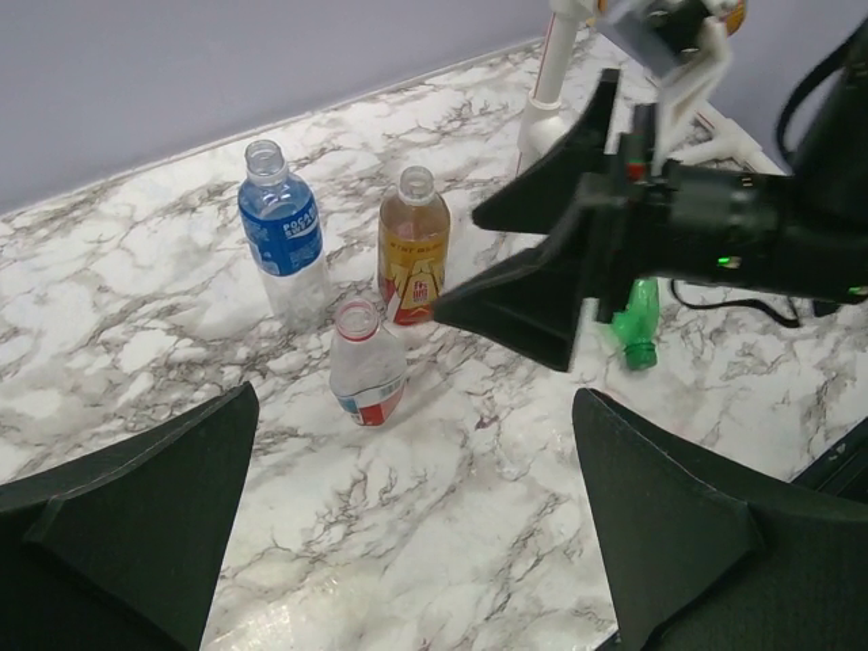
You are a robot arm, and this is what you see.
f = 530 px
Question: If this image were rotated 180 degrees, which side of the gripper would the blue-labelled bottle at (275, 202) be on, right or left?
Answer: right

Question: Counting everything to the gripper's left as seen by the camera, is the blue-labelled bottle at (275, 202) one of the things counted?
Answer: yes

